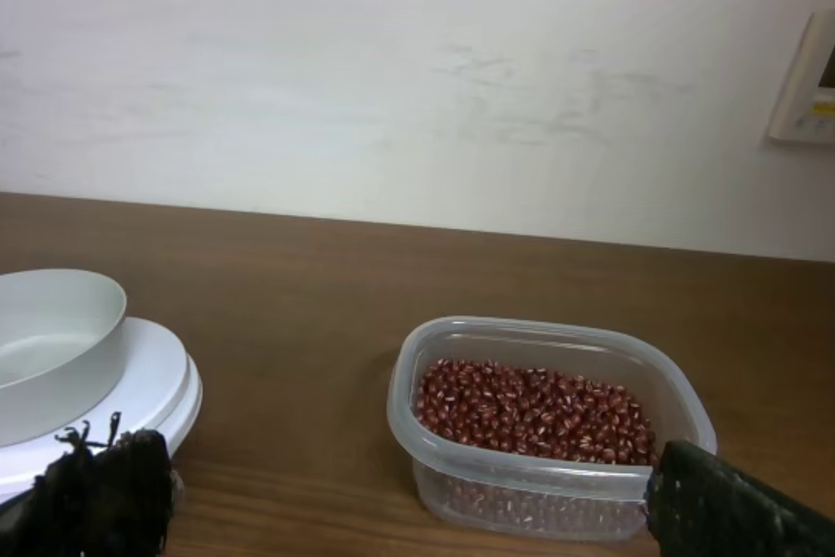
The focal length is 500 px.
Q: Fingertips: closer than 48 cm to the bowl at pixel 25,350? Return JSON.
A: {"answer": true}
